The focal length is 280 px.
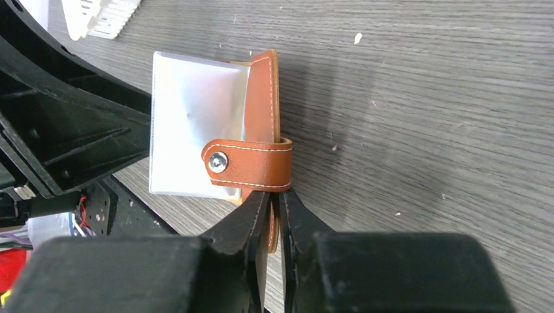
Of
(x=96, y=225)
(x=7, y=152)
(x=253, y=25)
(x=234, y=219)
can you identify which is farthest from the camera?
(x=96, y=225)

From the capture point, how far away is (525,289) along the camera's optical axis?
115 millimetres

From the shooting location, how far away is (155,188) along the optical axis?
0.519 feet

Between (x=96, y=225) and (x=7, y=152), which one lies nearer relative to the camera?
(x=7, y=152)

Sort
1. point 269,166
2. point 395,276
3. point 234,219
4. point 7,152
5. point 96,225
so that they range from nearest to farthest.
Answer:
1. point 395,276
2. point 234,219
3. point 269,166
4. point 7,152
5. point 96,225

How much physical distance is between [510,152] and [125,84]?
0.758ft

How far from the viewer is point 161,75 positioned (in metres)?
0.148

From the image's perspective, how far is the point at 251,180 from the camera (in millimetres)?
124

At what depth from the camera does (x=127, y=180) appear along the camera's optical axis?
0.330 meters

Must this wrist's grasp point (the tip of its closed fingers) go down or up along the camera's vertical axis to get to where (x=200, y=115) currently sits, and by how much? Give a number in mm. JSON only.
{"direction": "up", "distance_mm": 40}

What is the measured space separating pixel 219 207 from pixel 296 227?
0.155m

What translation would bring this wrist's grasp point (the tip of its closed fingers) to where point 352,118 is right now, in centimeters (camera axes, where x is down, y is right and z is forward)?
(-3.9, 4.4, 0.9)

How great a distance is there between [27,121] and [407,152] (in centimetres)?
20.0

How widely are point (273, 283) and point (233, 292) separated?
0.153m

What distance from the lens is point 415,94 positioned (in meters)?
0.138

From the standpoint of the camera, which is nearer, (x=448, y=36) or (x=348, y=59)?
(x=448, y=36)

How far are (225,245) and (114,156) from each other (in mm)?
153

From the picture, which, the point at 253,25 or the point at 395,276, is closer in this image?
the point at 395,276

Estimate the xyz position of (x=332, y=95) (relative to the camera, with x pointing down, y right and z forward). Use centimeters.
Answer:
(-3.6, 3.2, 16.5)

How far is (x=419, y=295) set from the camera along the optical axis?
3.0 cm

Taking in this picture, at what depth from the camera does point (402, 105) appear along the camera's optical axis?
142 millimetres

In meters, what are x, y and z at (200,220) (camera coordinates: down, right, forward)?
(0.055, -0.069, 0.247)

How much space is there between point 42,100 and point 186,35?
5.22 inches

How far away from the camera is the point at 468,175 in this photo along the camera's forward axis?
0.126m

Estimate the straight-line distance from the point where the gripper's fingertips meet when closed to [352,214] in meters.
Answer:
0.049

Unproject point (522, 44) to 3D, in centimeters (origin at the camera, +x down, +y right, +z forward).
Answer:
(-4.6, 9.9, 11.3)

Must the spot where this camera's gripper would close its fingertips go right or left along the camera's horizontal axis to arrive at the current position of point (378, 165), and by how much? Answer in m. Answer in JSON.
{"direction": "right", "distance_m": 0.056}
